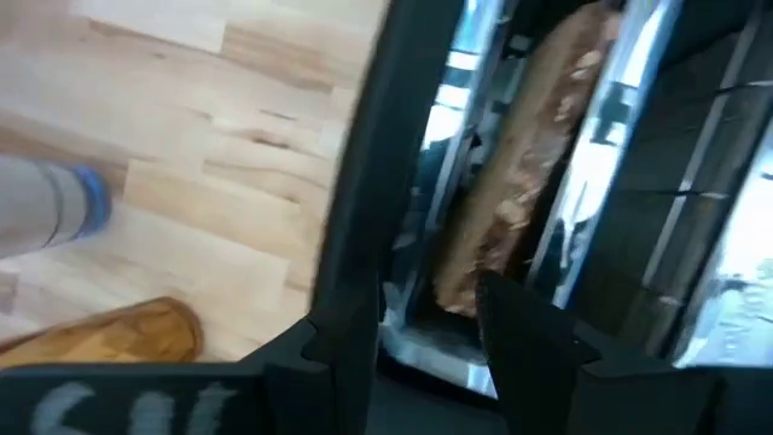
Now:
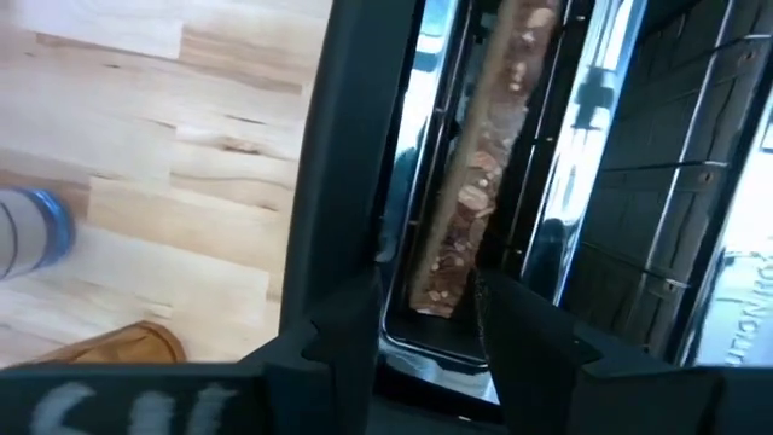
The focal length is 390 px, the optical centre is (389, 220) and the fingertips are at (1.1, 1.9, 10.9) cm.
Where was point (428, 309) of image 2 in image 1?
[456, 309]
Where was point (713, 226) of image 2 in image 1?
[705, 253]
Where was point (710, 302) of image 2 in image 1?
[699, 320]
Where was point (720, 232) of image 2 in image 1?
[711, 259]
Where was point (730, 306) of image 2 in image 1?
[717, 327]
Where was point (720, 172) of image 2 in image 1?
[717, 203]
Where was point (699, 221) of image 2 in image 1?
[694, 247]
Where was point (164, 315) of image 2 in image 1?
[188, 293]
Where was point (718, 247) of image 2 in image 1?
[709, 272]
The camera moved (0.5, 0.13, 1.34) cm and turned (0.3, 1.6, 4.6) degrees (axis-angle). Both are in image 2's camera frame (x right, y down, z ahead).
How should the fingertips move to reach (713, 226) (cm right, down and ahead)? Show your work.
Same point in image 1: (705, 253)
Lens distortion: small
Corrected for the turn = (705, 253) rotated by (-0.3, -1.6, -4.6) degrees = (689, 230)
Parallax in x = 689 − 713 = -24 px
Pixels from centre = 689 − 389 = 300 px
Depth = (focal length × move right − pixels from centre × move ahead) ÷ parallax = (390 × 0.5 − 300 × 1.34) ÷ (-24) = (195 − 402) ÷ (-24) = -207 ÷ (-24) = 8.6 cm
Right of the camera = (x − centre x) × depth ÷ focal length = (713 − 389) × 8.6 ÷ 390 = 7.1 cm
Down from the camera = (y − centre y) × depth ÷ focal length = (226 − 220) × 8.6 ÷ 390 = 0.1 cm
From the fingertips = (right, down, depth) − fingertips = (7.1, 0.1, 8.6) − (1.1, 1.9, 10.9) = (6.0, -1.8, -2.3) cm
Would closing now pinch that exact spot? no
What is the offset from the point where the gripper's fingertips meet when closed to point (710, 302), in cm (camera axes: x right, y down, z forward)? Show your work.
Same point in image 1: (699, 320)
Lens distortion: small
Corrected for the turn = (699, 320) rotated by (-0.3, -1.6, -4.6) degrees = (689, 296)
Parallax in x = 689 − 710 = -21 px
Pixels from centre = 689 − 389 = 300 px
Depth = (focal length × move right − pixels from centre × move ahead) ÷ parallax = (390 × 0.5 − 300 × 1.34) ÷ (-21) = (195 − 402) ÷ (-21) = -207 ÷ (-21) = 9.9 cm
Right of the camera ≈ 8.3 cm
Down from the camera ≈ 2.1 cm
From the fingertips = (right, down, depth) − fingertips = (8.3, 2.1, 9.9) − (1.1, 1.9, 10.9) = (7.2, 0.2, -1.0) cm
Would closing now pinch that exact spot? no
